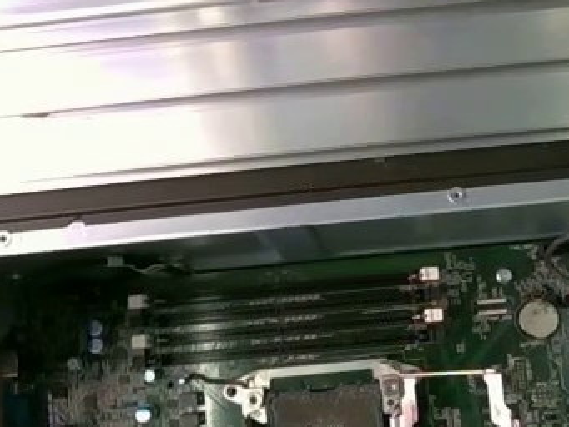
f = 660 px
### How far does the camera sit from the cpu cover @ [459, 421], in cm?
32.0 centimetres

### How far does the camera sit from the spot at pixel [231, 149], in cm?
39.2 centimetres

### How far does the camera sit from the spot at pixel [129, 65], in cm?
41.1 centimetres

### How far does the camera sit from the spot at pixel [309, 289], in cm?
34.3 centimetres

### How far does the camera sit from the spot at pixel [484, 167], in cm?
19.4 centimetres

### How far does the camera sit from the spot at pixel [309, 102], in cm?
39.0 centimetres

